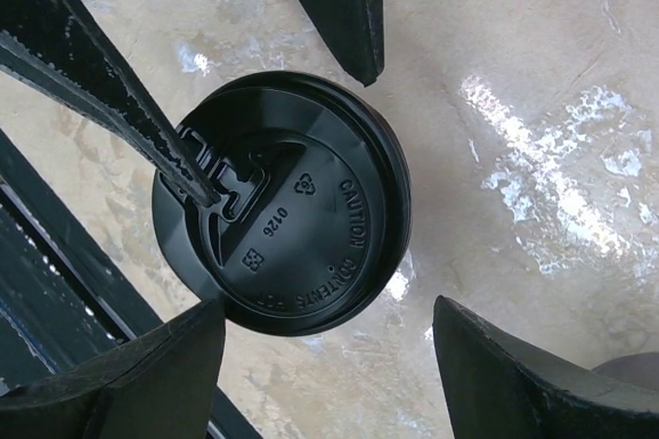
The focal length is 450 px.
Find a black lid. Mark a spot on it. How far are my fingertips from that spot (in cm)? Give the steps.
Where the fingertips would meet: at (327, 307), depth ≈ 14.9 cm
Black lid: at (303, 240), depth ≈ 14.4 cm
Ahead = object depth - fingertip depth = 14.4 - 14.9 = -0.5 cm
Right of the fingertips ≈ -0.7 cm
Down from the fingertips ≈ -2.2 cm
Distance = √(ahead² + right² + down²) = √((-0.5)² + (-0.7)² + (-2.2)²) = 2.4 cm
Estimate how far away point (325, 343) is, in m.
0.284
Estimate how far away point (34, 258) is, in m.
0.329
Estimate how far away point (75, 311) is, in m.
0.328
